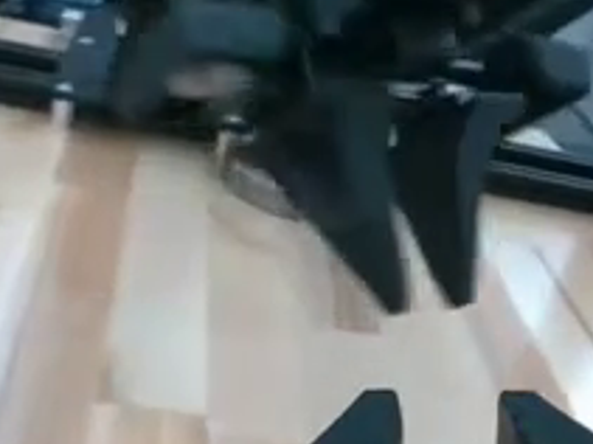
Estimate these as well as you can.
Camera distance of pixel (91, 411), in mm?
About 355 mm from the camera.
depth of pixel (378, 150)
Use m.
It's roughly 0.296 m from the lens.
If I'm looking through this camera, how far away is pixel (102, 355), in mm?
Depth: 389 mm.
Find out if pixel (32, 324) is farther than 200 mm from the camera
Yes
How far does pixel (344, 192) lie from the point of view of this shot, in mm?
Looks like 298 mm.
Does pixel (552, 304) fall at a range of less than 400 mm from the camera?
No
